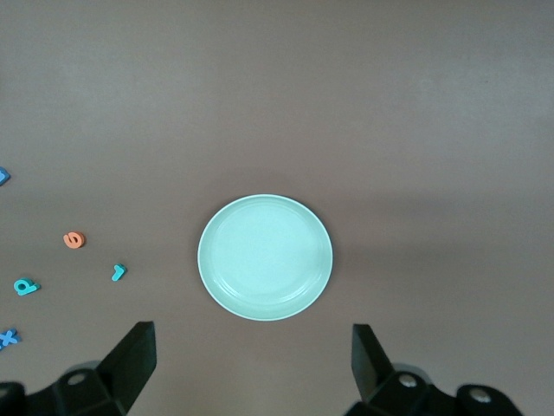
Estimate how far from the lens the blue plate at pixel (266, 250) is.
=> 51.3 cm
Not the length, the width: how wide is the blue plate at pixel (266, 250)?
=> 19.9 cm
